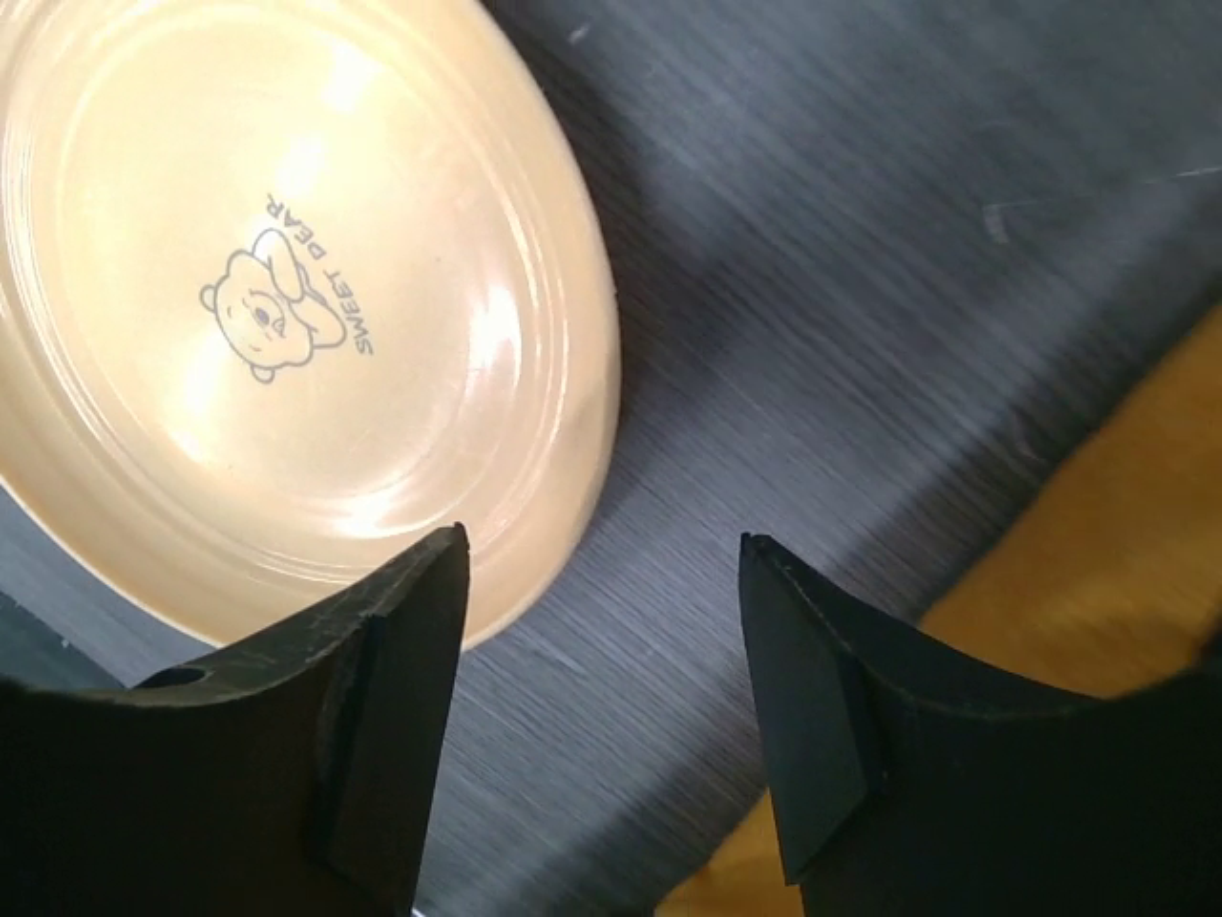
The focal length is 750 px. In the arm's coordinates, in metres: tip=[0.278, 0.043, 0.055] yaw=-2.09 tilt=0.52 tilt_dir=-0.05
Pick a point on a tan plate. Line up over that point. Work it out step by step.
Tan plate: at (308, 304)
Where the gripper would land: (651, 452)
Error right in the image ≈ -0.091 m
Error up in the image ≈ 0.034 m
Image right, in the arm's axes = (cos(yaw), sin(yaw)) = (cos(-2.09), sin(-2.09)) = (-0.496, -0.868)
Image up, in the arm's axes = (-sin(yaw), cos(yaw)) = (0.868, -0.496)
Move = error right × image right + error up × image up = -0.091 × (-0.496, -0.868) + 0.034 × (0.868, -0.496) = (0.075, 0.062) m
Goal = tip + move = (0.278, 0.043) + (0.075, 0.062) = (0.353, 0.105) m
Length of the move = √(0.075² + 0.062²) = 0.097 m
Lined up before moving (within 0.02 m)? 0.097 ≥ 0.02, so no
